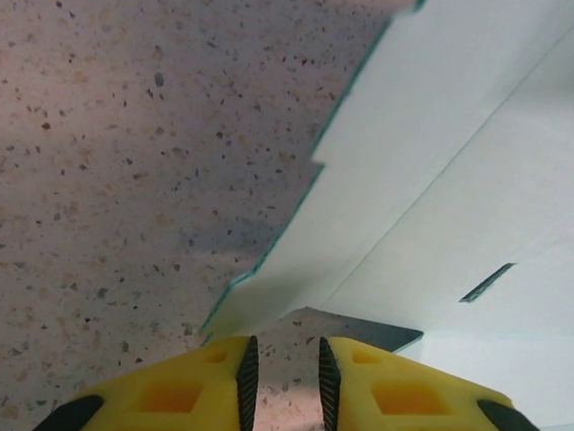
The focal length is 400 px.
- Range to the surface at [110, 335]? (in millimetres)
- The camera is 122 millimetres from the surface at [110, 335].
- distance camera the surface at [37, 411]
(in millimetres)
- 112 millimetres from the camera.
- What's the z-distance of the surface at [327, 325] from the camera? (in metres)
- I'd estimate 0.149 metres.
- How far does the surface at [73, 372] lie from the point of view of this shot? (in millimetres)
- That's 117 millimetres.
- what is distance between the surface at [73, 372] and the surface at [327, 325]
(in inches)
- Around 3.4 inches, point to point.
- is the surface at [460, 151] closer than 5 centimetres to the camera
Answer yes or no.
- No
